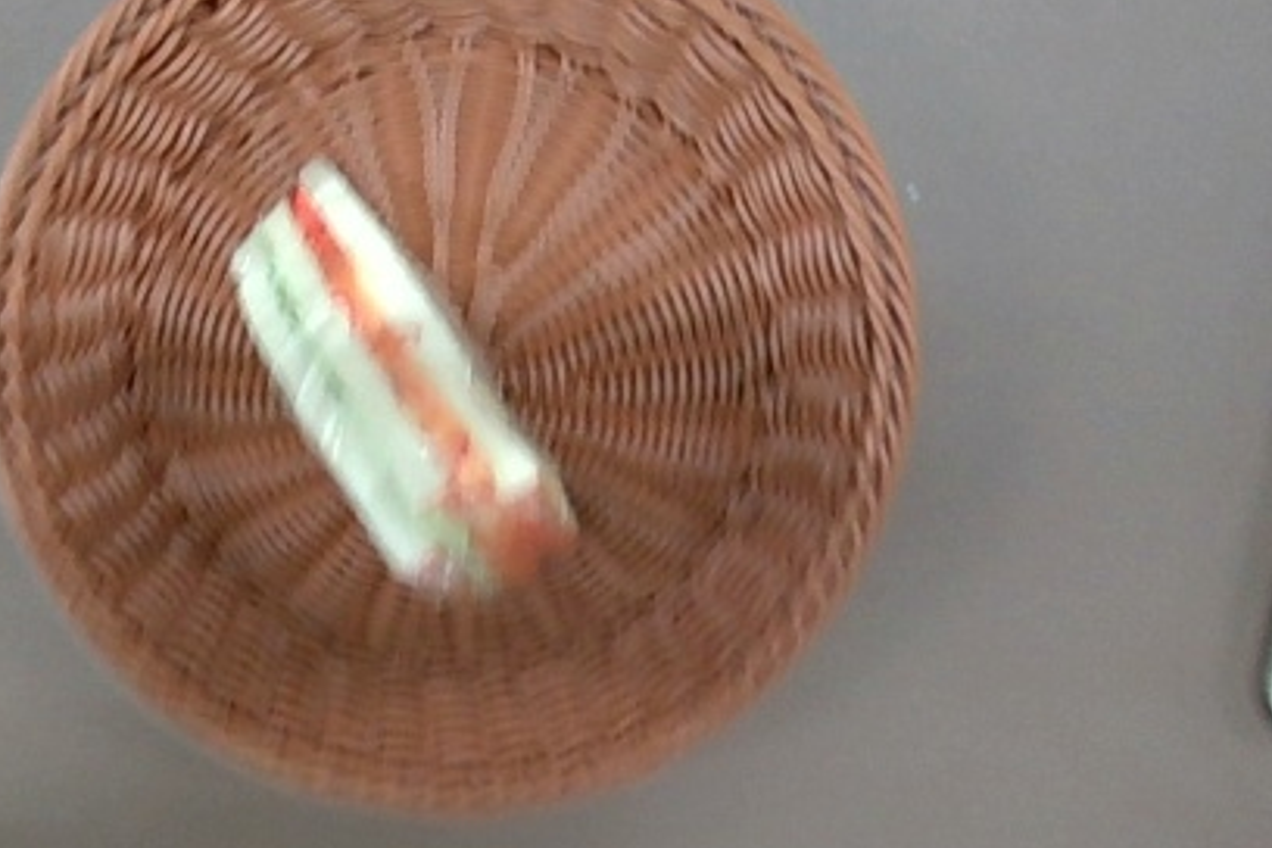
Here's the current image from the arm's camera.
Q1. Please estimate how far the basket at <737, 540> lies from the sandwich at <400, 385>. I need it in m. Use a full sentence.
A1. A string stretched from the basket at <737, 540> to the sandwich at <400, 385> would measure 0.153 metres.

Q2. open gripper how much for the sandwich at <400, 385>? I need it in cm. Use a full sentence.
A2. In reality, the sandwich at <400, 385> is 5.2 centimetres wide.

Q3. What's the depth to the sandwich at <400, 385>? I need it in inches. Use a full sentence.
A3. The camera is separated from the sandwich at <400, 385> by 12.9 inches.

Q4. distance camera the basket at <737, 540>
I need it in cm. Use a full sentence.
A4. The basket at <737, 540> lies at roughly 42.6 centimetres from the camera.

